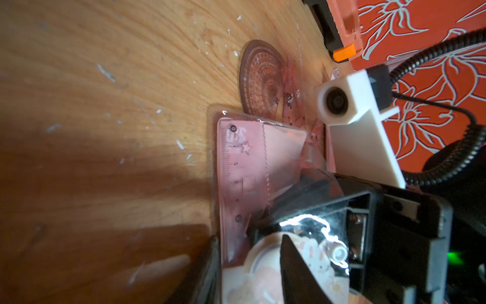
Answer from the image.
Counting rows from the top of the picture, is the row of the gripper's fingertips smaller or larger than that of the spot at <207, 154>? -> larger
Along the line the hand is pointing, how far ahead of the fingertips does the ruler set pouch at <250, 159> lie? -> around 4.1 cm
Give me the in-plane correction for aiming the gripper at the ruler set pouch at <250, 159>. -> right by 0.4 cm; up by 2.7 cm
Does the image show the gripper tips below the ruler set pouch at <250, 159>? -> yes
